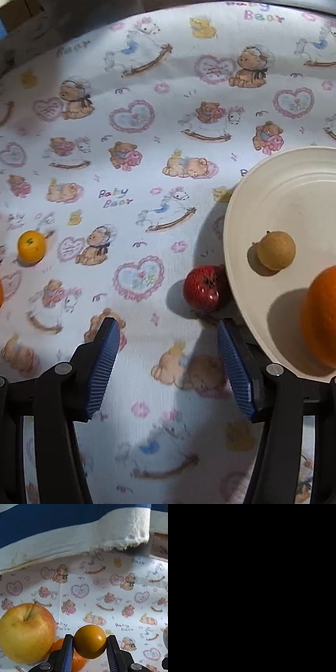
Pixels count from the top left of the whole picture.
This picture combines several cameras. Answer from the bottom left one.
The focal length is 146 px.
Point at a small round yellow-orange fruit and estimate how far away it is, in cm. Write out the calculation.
Location: (90, 641)
Opposite edges: (80, 627), (100, 655)
Apparent size = sqrt((100 - 80)^2 + (655 - 627)^2) = 34 px
Real size: about 2.7 cm
Depth = focal length * real size / apparent size = 146 * 2.7 / 34 = 11.6 cm
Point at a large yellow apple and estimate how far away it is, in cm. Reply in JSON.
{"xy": [26, 632], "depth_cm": 16.0}
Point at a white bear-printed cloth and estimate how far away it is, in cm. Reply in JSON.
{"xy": [80, 590], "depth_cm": 28.6}
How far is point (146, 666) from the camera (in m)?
0.207
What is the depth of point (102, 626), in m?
0.299
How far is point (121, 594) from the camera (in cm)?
29.3
